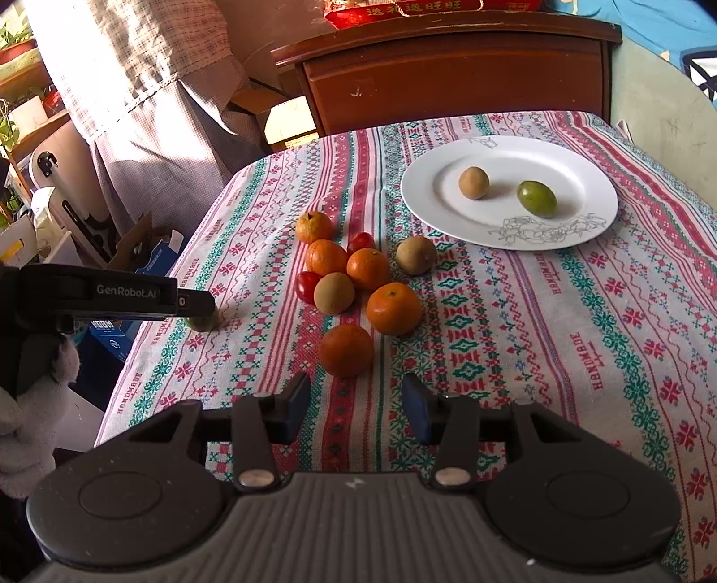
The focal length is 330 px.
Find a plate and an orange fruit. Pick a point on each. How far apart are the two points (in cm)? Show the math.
Plate: at (496, 221), depth ≈ 24.4 cm
Orange fruit: at (394, 308), depth ≈ 18.8 cm
Difference across the image ≈ 11.3 cm
Depth difference = 24.4 − 18.8 = 5.6 cm
Distance = √(difference across the image² + depth difference²) = √(11.3² + 5.6²) = 12.6 cm
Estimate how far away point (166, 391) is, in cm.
20.9
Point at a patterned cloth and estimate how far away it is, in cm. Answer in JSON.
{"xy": [603, 331], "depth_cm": 15.7}
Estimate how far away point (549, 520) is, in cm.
4.0
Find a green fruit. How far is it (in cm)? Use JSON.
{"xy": [536, 197], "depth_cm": 21.6}
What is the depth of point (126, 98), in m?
0.408
